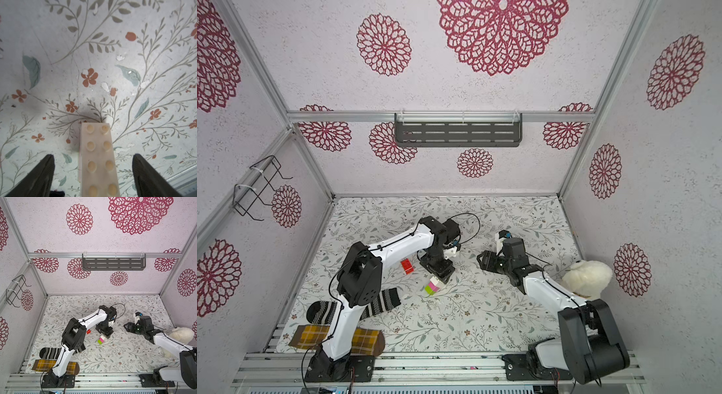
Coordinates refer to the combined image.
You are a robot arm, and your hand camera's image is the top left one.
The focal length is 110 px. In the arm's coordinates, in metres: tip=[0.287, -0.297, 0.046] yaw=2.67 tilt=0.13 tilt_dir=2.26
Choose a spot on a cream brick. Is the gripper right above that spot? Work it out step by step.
Cream brick: at (97, 158)
Going straight down, the gripper lands at: (96, 160)
Error right in the picture ≈ 0.002 m
Error up in the picture ≈ -0.002 m
Picture right, in the arm's axes = (cos(yaw), sin(yaw)) = (cos(2.67), sin(2.67)) = (-0.891, 0.454)
Picture up, in the arm's axes = (-sin(yaw), cos(yaw)) = (-0.454, -0.891)
Move = error right × picture right + error up × picture up = 0.002 × (-0.891, 0.454) + (-0.002) × (-0.454, -0.891) = (-0.001, 0.003) m
Target = tip + move = (0.287, -0.297) + (-0.001, 0.003) = (0.286, -0.294) m
Distance to move = √((-0.001)² + 0.003²) = 0.003 m
Lined up (within 0.02 m)? 0.003 < 0.02, so yes
